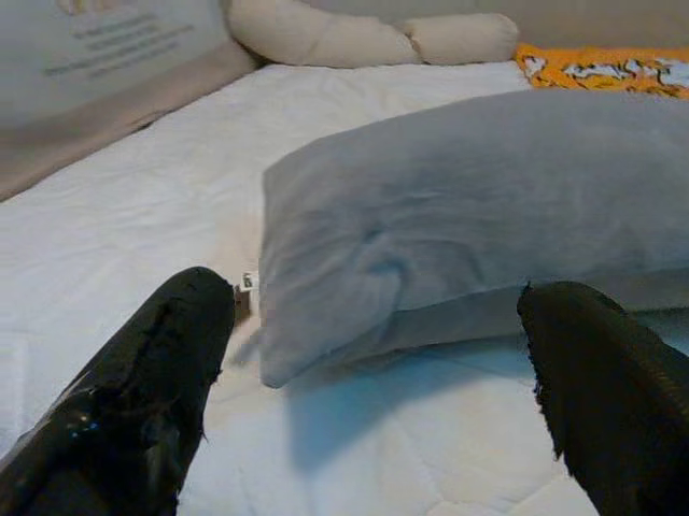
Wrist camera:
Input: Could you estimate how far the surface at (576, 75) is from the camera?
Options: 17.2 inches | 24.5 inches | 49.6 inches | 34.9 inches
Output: 34.9 inches
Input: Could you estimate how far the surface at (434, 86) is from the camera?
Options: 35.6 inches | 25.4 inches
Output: 35.6 inches
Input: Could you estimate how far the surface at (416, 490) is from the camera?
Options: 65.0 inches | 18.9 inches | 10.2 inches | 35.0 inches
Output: 10.2 inches
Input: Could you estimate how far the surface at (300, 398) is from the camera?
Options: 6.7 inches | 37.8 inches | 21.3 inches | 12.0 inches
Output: 12.0 inches
